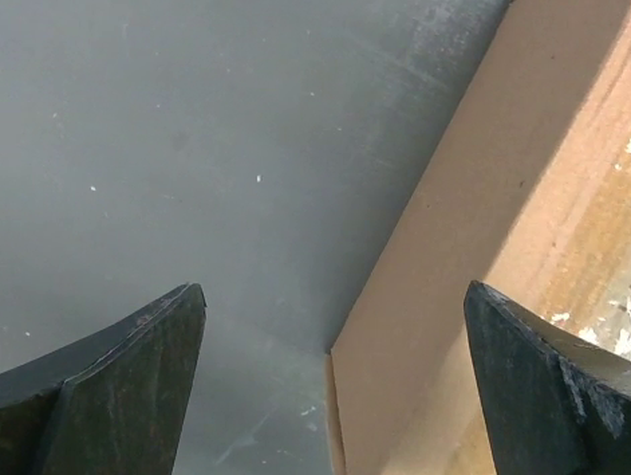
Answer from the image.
**Question:** Is point (594, 464) farther from the camera than point (575, 254), or is it the other way around?
A: point (594, 464)
B: point (575, 254)
**Answer:** B: point (575, 254)

**Question:** What is the distance between point (157, 189) and point (492, 19), measured point to point?
A: 241mm
B: 360mm
**Answer:** A: 241mm

**Question:** At what distance from the camera does point (492, 19) appear?
A: 328mm
B: 157mm
C: 227mm
D: 474mm
**Answer:** A: 328mm

**Question:** What's the distance to point (249, 248) from the camera position?
A: 1208mm
B: 342mm
C: 182mm
D: 642mm
**Answer:** B: 342mm

**Question:** I need to know: is point (157, 189) over 800mm from the camera?
A: Yes
B: No
**Answer:** B: No

**Question:** Please tell me the depth of point (568, 120) as seen from the camera.
A: 102mm
B: 154mm
**Answer:** B: 154mm

**Question:** Please report the distance between the lens and point (615, 397).
A: 42mm
B: 71mm
C: 119mm
D: 200mm
**Answer:** B: 71mm

